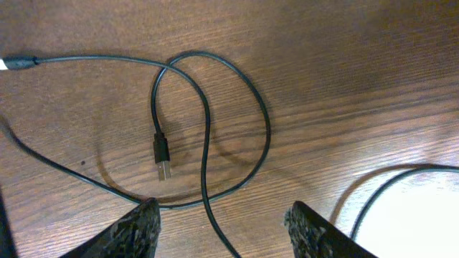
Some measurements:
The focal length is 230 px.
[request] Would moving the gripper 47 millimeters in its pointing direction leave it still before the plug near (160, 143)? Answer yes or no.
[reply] Yes.
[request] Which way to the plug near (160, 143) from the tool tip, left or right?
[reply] Left.
